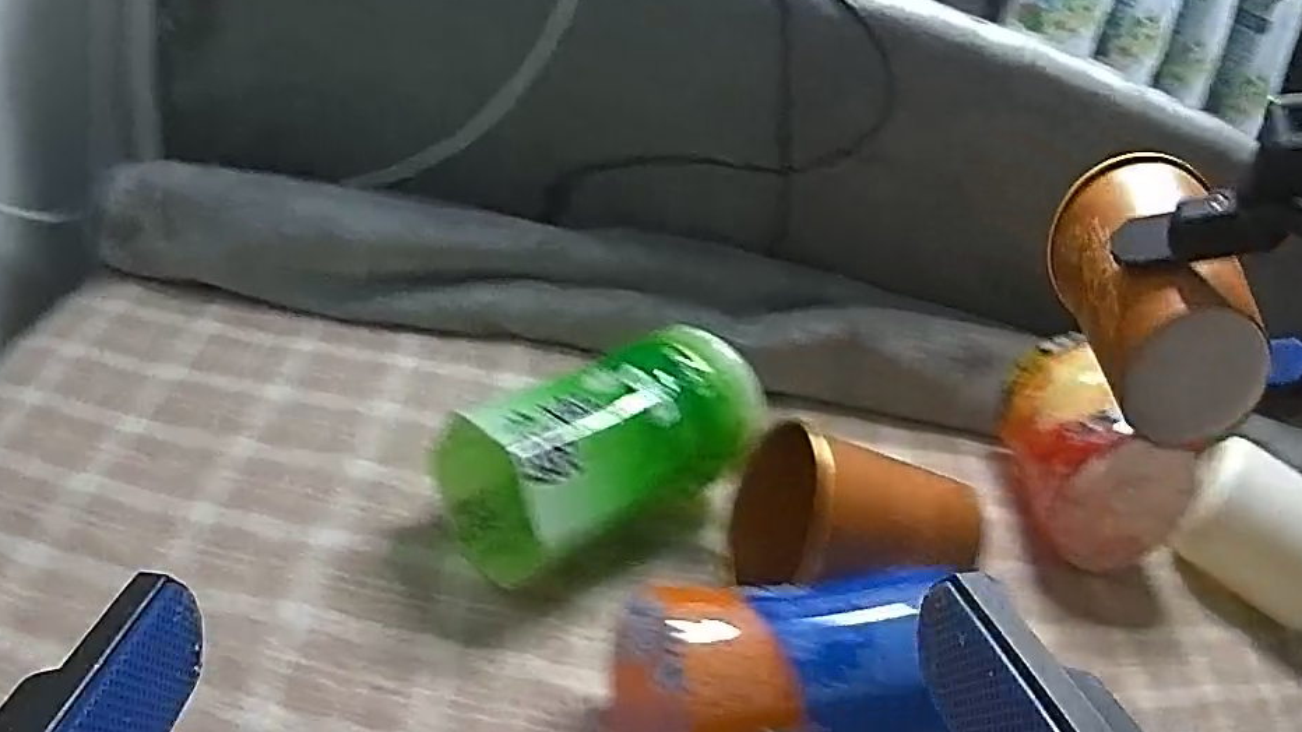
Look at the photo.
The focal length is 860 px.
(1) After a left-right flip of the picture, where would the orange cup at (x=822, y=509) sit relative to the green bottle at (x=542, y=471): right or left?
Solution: Left.
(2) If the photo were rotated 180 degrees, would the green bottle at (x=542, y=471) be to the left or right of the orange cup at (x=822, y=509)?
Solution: Right.
